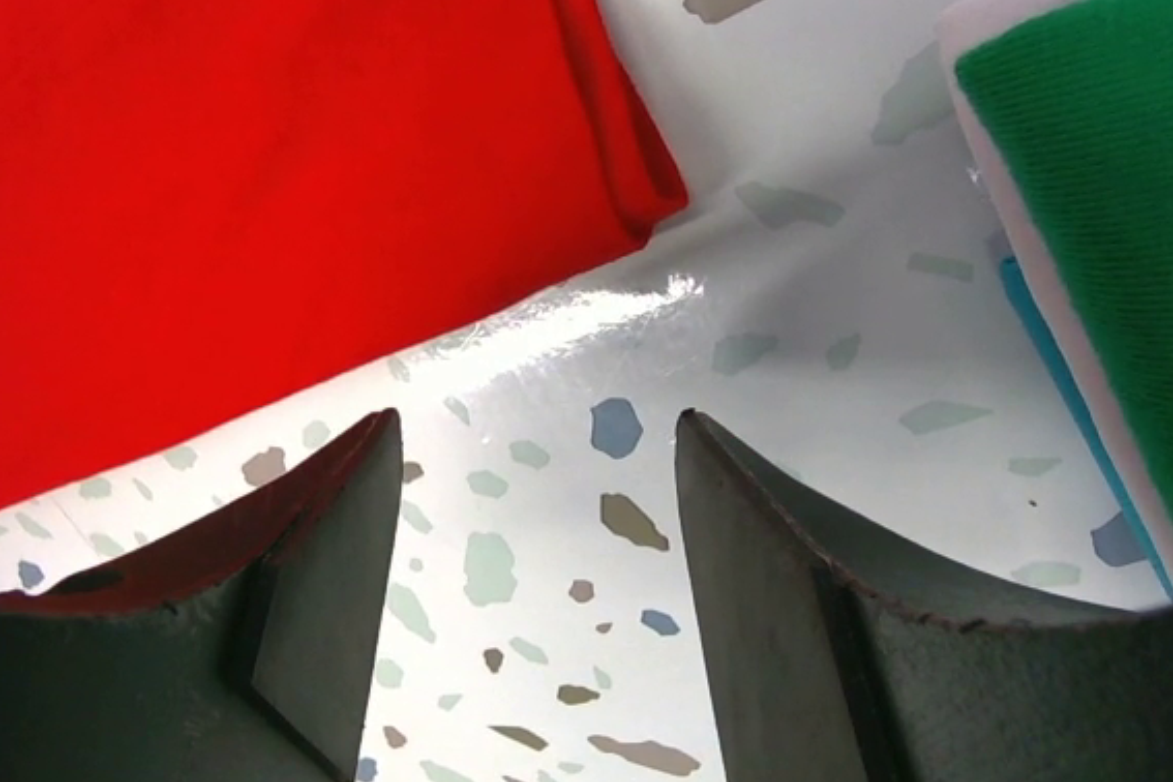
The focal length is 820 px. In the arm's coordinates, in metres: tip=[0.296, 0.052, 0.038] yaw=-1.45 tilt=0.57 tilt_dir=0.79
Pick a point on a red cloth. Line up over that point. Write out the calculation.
Red cloth: pixel (245, 106)
Going straight down, the gripper lands at: (589, 364)
Gap right in the image ≈ -0.076 m
Gap up in the image ≈ 0.051 m
Image right, in the arm's axes = (cos(yaw), sin(yaw)) = (cos(-1.45), sin(-1.45)) = (0.121, -0.993)
Image up, in the arm's axes = (-sin(yaw), cos(yaw)) = (0.993, 0.121)
Move = gap right · image right + gap up · image up = -0.076 · (0.121, -0.993) + 0.051 · (0.993, 0.121) = (0.041, 0.082) m
New position = tip + move = (0.296, 0.052) + (0.041, 0.082) = (0.337, 0.134) m
Distance to move = √(0.041² + 0.082²) = 0.092 m
Lined up to begin with (within 0.02 m)? 0.092 ≥ 0.02, so no
